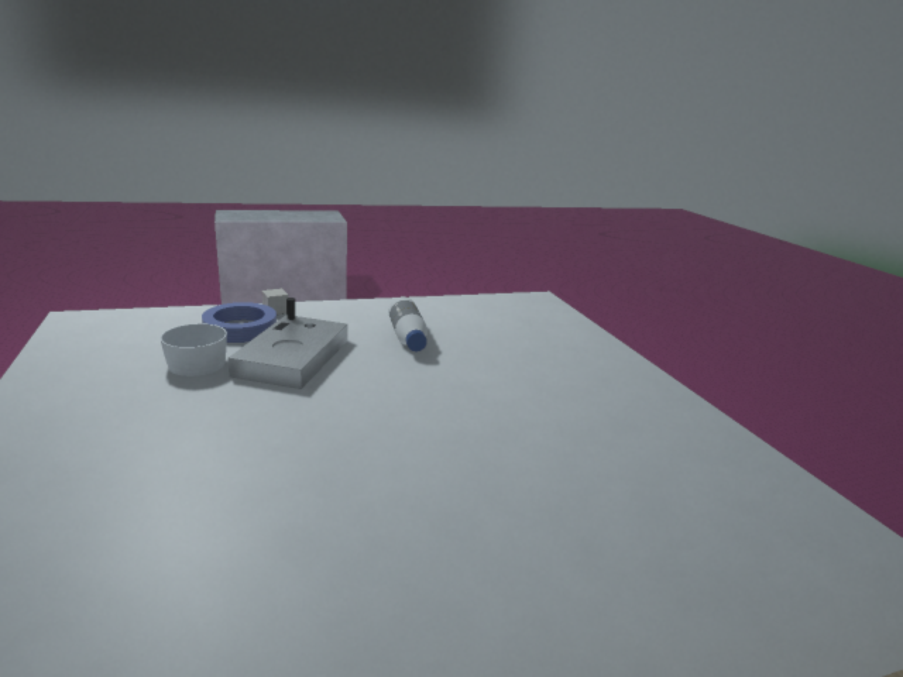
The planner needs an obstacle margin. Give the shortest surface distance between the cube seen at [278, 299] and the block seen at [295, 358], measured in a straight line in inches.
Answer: 2.8
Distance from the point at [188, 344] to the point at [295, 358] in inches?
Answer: 6.7
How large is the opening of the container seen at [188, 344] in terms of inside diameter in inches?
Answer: 3.1
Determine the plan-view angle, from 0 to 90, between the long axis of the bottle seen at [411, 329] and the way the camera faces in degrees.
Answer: 16
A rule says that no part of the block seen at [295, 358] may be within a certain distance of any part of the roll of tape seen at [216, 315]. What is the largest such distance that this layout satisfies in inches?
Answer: 0.6
